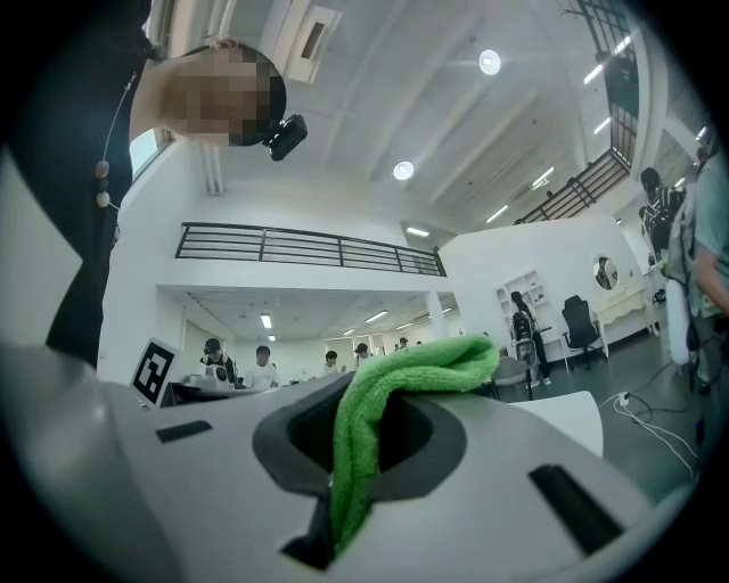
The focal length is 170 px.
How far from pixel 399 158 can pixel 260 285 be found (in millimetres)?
4380

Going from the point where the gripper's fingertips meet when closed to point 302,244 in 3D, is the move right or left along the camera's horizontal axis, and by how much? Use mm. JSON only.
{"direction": "left", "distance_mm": 1126}

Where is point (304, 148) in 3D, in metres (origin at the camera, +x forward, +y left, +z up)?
(3.162, 1.345, 3.179)

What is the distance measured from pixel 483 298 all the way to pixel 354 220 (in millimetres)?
3328

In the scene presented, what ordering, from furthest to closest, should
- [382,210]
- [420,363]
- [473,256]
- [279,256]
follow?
[382,210]
[473,256]
[279,256]
[420,363]

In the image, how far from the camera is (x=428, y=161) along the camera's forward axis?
383.3cm

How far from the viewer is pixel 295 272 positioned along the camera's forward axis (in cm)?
255.0

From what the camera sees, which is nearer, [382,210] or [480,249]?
[480,249]

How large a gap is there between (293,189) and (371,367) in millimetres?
4418

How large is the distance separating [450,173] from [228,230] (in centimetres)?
569.5

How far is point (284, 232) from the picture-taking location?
2.937 meters

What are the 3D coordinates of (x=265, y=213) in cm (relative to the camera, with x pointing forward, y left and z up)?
(294.9, 191.9, 146.1)

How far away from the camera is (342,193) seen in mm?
3985

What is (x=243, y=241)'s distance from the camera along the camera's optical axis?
8.279 feet

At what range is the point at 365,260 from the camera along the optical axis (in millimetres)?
3457

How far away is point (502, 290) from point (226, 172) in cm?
604.1

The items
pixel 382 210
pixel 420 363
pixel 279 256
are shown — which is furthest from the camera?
pixel 382 210

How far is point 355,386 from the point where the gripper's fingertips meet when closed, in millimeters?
30

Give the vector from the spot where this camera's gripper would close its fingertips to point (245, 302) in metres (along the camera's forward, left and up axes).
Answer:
(2.890, 2.332, -0.235)

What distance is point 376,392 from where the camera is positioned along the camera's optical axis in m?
0.074

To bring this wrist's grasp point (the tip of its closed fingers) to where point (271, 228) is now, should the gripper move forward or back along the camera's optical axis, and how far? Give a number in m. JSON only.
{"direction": "forward", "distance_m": 2.742}

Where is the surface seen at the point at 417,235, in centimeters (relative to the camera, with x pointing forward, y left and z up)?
(489.9, -161.3, 158.4)

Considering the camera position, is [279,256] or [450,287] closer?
[279,256]

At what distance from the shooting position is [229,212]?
102.30 inches

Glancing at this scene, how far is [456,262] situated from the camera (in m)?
3.823

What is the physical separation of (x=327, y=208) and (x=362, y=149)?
5.727ft

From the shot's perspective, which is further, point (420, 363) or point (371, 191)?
point (371, 191)
